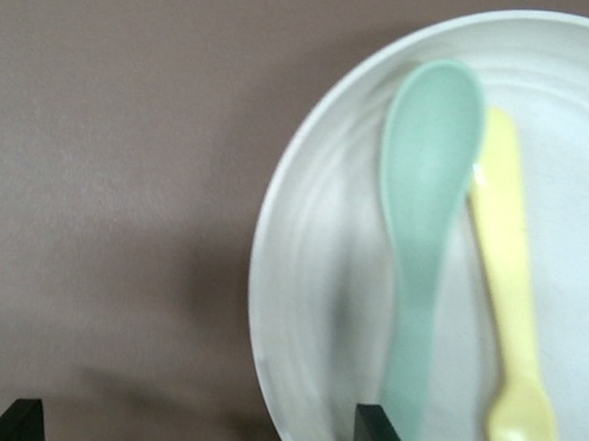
Please identify whether the plate near (x=577, y=79) or the fork near (x=520, y=425) is closer to the gripper's fingertips. -> fork
left or right: which way does the plate near (x=577, y=79) go to reach the spoon near (x=435, y=120)? -> left
Tell me whether the spoon near (x=435, y=120) needs to go down or up in the image to reach the fork near (x=520, y=425). -> down
